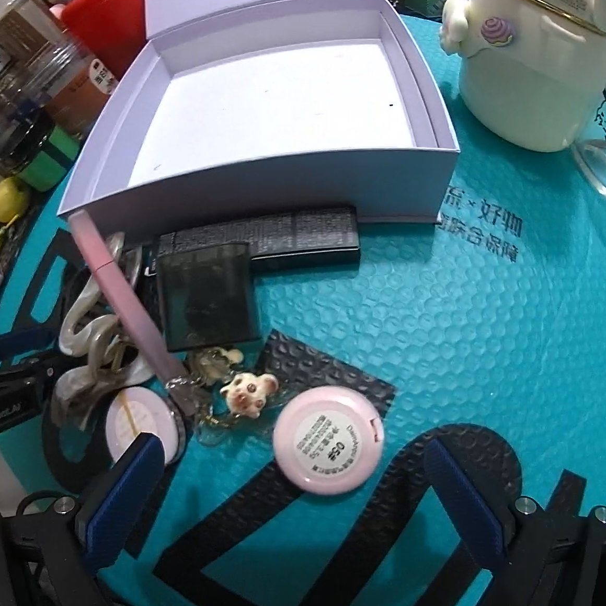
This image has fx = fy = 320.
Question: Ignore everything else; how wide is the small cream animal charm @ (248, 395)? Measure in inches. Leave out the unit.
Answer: 0.7

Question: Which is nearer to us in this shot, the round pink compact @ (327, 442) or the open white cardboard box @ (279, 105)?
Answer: round pink compact

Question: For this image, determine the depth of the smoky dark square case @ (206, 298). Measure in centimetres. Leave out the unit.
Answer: 13.3

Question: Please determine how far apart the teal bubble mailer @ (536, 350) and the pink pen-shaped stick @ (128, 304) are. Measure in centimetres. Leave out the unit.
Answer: 21.4

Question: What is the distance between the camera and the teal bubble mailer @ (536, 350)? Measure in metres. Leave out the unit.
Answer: 0.135

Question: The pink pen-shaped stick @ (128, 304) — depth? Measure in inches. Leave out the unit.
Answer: 5.8

